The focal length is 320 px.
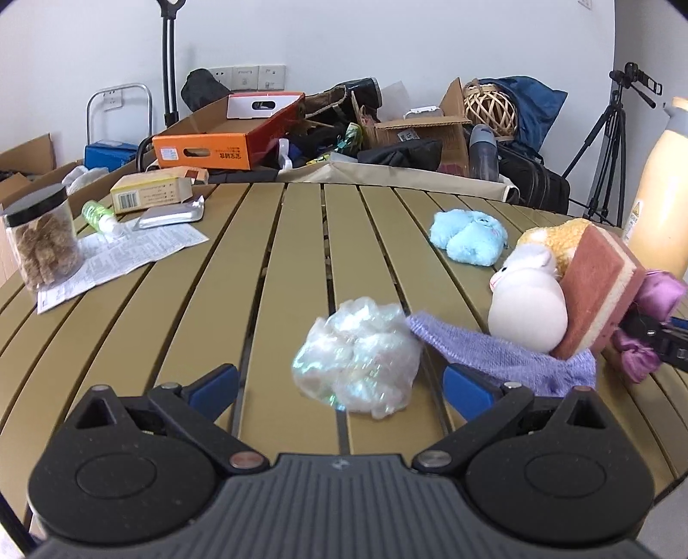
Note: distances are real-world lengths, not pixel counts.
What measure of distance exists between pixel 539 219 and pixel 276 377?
0.55 m

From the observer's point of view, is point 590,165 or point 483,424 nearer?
point 483,424

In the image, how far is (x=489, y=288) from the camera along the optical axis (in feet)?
0.97

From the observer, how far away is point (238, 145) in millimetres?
508

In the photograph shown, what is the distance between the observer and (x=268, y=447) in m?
0.15

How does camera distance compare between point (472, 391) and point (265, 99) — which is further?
point (265, 99)

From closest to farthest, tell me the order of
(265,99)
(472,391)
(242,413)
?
(472,391) → (242,413) → (265,99)

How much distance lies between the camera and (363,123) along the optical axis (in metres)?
0.70

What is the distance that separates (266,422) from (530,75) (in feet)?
4.38

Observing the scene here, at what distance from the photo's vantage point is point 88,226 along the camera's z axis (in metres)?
0.35

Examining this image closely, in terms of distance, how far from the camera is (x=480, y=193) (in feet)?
1.93

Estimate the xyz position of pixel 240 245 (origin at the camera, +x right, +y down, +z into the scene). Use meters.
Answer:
(-0.109, -0.045, 0.331)

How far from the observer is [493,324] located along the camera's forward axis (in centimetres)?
22.1

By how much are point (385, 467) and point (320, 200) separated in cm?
43.6

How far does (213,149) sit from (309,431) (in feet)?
1.76

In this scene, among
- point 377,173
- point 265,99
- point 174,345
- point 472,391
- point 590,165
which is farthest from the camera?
point 590,165

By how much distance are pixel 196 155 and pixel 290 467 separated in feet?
2.03

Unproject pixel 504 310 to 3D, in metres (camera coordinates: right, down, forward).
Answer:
(0.117, 0.017, 0.210)

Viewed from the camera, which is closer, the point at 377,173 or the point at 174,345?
the point at 174,345

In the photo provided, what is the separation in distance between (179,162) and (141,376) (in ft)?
1.70

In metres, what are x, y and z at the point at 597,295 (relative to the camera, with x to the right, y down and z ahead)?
(0.172, 0.005, 0.167)

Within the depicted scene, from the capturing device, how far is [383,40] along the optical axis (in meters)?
0.81

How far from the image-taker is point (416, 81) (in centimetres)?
89.1
